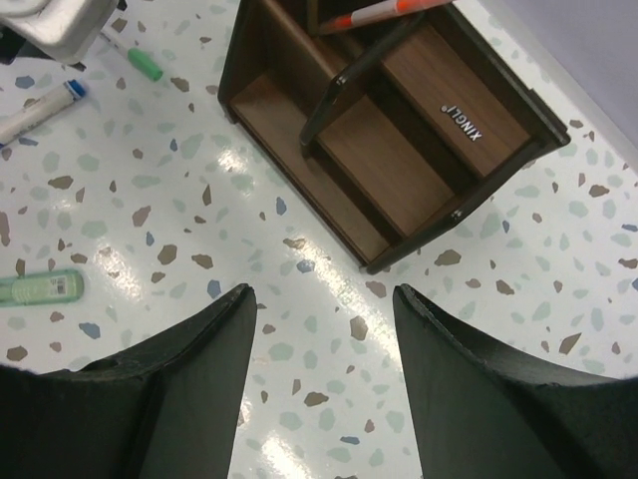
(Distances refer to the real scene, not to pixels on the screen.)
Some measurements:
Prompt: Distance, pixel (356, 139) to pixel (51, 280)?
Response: 26.8 centimeters.

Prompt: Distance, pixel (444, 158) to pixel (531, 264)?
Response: 17.6 centimeters.

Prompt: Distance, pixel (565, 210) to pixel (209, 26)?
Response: 37.3 centimeters.

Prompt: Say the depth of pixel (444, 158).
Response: 24.9 centimeters.

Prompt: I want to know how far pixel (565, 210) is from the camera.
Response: 36.7 centimeters.

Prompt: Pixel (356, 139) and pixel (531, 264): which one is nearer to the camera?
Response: Pixel (356, 139).

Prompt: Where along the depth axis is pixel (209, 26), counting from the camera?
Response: 35.6 centimeters.

